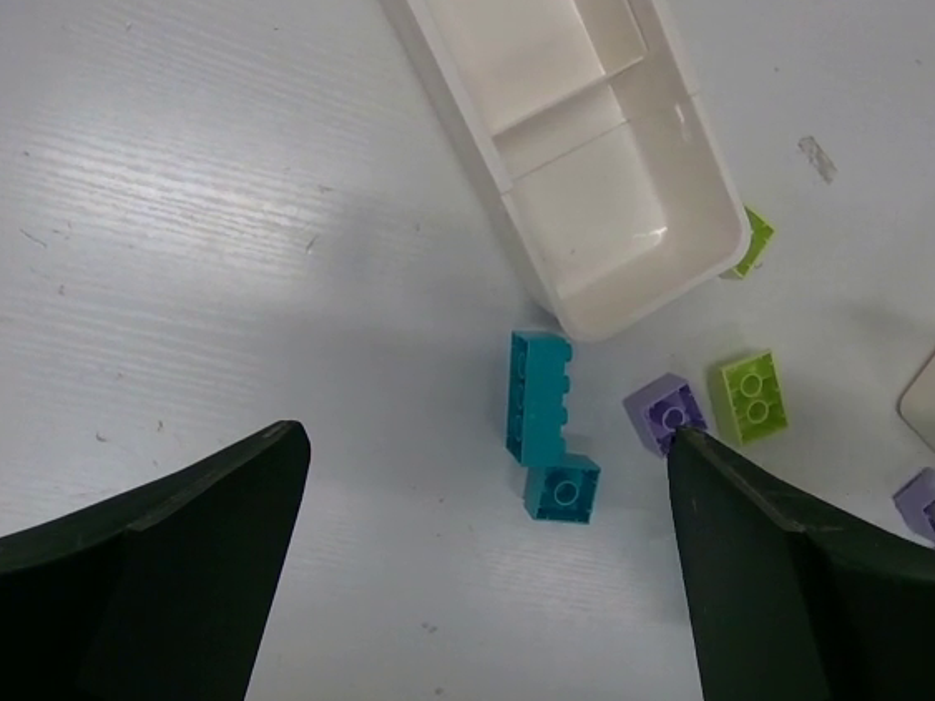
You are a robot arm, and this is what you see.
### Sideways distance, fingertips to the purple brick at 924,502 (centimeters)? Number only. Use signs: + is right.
+26.5

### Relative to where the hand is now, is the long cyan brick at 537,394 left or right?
right

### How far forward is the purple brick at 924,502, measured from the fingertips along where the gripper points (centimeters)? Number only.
10.9

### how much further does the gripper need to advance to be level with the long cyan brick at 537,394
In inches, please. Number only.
4.2

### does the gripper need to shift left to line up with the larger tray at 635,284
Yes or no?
No

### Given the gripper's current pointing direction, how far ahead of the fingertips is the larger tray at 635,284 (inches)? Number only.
6.5

